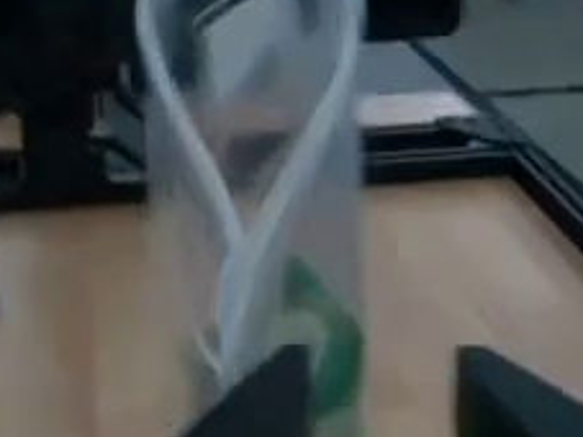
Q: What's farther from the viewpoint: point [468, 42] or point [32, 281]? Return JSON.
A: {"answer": "point [468, 42]"}
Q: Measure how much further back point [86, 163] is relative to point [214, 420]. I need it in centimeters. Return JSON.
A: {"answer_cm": 53.9}
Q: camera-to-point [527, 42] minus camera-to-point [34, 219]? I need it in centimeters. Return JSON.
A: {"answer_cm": 306.7}
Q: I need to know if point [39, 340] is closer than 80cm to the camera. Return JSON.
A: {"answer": true}
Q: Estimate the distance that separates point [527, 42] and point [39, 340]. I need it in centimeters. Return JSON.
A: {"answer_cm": 350.5}
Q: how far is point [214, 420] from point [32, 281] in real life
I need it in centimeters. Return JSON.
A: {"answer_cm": 48.8}
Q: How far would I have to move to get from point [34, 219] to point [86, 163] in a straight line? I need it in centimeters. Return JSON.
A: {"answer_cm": 5.6}
